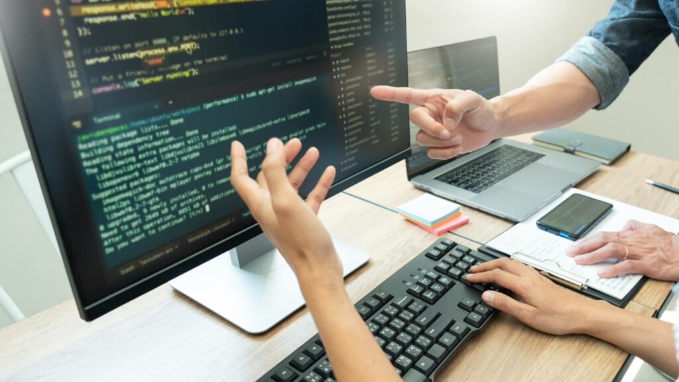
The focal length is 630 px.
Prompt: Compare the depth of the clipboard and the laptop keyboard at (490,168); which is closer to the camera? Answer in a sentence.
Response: Comparing the clipboard with the laptop keyboard at (490,168), the nearer to the camera is the clipboard.

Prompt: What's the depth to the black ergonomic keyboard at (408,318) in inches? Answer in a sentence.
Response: Measured from the camera, the black ergonomic keyboard at (408,318) is 29.7 in away.

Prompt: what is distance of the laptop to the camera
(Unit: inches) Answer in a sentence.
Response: Along the camera's viewing axis, the laptop is 47.1 in out.

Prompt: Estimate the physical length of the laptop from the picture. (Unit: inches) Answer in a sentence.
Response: The estimated length of the laptop is 14.1 in.

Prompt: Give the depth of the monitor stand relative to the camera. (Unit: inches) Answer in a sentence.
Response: The estimated depth of the monitor stand from the camera is 33.1 in.

